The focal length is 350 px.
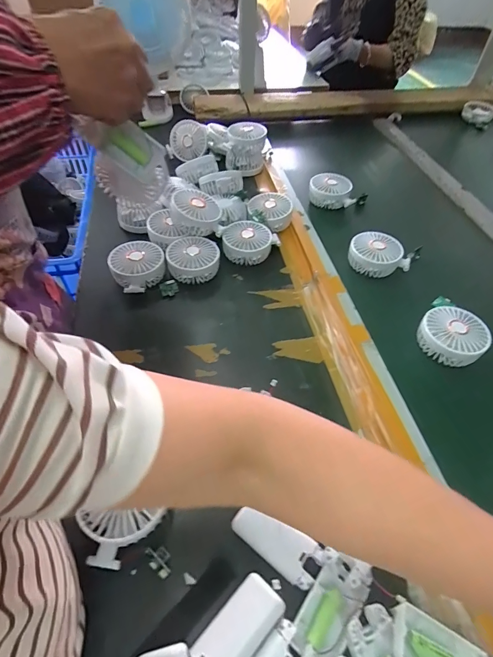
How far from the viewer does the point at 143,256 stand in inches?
22.84

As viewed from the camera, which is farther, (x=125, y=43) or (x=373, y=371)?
(x=373, y=371)

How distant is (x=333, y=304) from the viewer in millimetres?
573

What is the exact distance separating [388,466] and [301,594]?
0.686 ft

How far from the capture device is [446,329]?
0.495 metres

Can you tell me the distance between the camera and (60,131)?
254 millimetres

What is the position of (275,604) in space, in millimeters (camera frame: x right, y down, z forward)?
(26, 242, 307)

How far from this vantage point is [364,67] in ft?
4.110

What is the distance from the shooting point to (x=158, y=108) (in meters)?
1.065

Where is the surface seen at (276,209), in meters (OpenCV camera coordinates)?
(0.060, -0.236, 0.689)

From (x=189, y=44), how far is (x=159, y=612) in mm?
1378

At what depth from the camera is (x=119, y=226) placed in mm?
713

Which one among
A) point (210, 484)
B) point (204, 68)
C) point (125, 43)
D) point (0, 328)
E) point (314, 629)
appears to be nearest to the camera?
point (0, 328)

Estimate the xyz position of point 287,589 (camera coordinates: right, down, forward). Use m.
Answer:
(0.039, 0.249, 0.332)

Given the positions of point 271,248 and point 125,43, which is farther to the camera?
point 271,248

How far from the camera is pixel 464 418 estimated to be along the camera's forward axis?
580mm

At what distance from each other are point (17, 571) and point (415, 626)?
31.1 centimetres

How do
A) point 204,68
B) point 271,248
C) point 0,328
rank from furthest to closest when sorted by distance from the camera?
point 204,68, point 271,248, point 0,328

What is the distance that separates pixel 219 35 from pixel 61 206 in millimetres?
940

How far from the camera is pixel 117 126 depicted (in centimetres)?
35.5

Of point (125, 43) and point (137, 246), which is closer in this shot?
point (125, 43)

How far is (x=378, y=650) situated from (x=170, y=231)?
2.025 feet

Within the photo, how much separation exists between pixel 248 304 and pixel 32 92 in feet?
1.318
